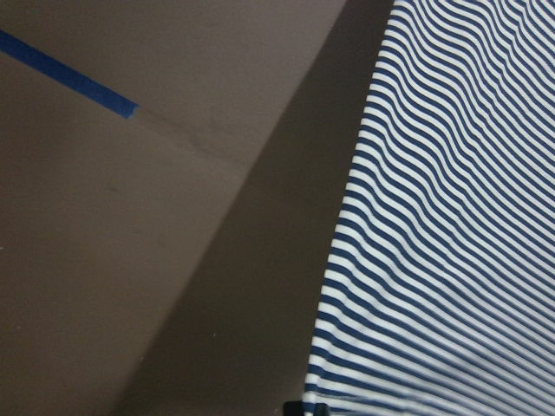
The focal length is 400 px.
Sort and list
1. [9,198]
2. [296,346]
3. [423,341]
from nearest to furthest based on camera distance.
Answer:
1. [423,341]
2. [9,198]
3. [296,346]

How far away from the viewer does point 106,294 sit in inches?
9.20

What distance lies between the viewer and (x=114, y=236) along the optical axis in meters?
0.231

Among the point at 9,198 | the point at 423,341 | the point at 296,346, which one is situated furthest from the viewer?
the point at 296,346

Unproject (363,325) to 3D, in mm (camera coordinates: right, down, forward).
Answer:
(39, 53, 185)

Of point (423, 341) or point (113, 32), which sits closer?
point (423, 341)

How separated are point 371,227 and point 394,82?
0.076 metres

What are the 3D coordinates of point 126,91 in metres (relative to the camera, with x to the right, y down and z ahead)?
(-0.085, -0.067, 0.225)

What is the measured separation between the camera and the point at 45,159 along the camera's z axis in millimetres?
222

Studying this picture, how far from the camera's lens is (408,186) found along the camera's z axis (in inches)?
8.09

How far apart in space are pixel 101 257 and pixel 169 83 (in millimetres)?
107

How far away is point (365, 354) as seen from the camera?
0.183 metres

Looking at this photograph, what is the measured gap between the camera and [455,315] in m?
0.215

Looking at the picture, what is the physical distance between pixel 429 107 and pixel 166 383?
222 millimetres

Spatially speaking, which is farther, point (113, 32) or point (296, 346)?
point (296, 346)

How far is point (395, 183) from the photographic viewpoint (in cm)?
20.1

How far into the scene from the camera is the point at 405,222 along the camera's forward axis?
0.203 m

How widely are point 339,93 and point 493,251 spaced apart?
5.14 inches

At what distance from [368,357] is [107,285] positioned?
150 millimetres

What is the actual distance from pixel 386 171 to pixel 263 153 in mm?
75

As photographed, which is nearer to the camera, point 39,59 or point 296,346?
point 39,59

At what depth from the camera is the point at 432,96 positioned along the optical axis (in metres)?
0.221

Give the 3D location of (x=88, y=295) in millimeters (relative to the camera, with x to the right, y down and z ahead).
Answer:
(-109, 49, 232)
